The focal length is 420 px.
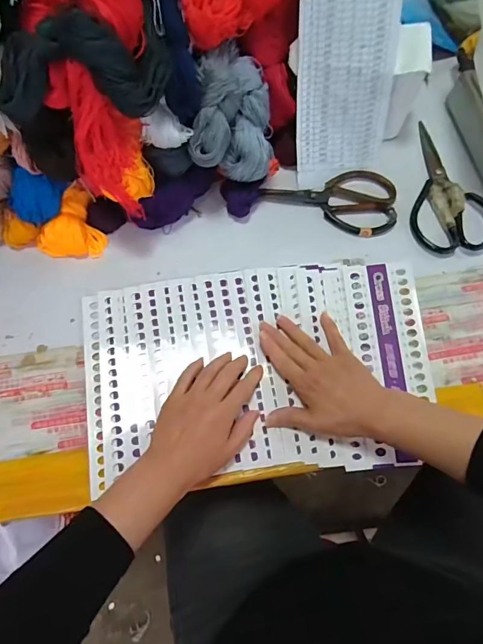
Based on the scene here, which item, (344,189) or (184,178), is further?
(344,189)

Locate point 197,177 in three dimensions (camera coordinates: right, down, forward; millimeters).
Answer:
(-58, -187, 541)

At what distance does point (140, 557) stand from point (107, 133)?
3.188 feet

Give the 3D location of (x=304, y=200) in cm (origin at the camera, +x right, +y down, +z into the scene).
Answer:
(8.7, -16.7, 57.2)

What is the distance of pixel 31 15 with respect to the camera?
39.6 centimetres

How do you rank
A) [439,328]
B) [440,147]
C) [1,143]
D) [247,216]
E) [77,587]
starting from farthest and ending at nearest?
[440,147] > [247,216] > [439,328] > [1,143] > [77,587]

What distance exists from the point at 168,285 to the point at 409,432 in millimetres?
328

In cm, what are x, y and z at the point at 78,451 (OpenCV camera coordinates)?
(-18.9, 15.1, 48.4)

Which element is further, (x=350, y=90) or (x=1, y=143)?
(x=350, y=90)

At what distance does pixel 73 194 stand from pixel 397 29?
17.55 inches

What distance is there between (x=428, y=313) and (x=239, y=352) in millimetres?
243

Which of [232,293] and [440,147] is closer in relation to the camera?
[232,293]

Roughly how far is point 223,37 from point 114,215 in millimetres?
250

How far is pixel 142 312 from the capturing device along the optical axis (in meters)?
0.523

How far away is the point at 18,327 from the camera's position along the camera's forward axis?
0.528 metres

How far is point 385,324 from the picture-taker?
20.15 inches

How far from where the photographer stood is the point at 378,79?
1.750ft

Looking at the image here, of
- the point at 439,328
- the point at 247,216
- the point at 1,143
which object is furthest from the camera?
the point at 247,216

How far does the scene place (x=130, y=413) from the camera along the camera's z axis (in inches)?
19.02

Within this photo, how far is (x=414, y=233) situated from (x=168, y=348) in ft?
1.192

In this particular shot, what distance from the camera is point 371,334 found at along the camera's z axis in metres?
0.509

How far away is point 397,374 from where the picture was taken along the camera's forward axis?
0.489 m

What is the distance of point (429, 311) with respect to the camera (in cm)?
52.7
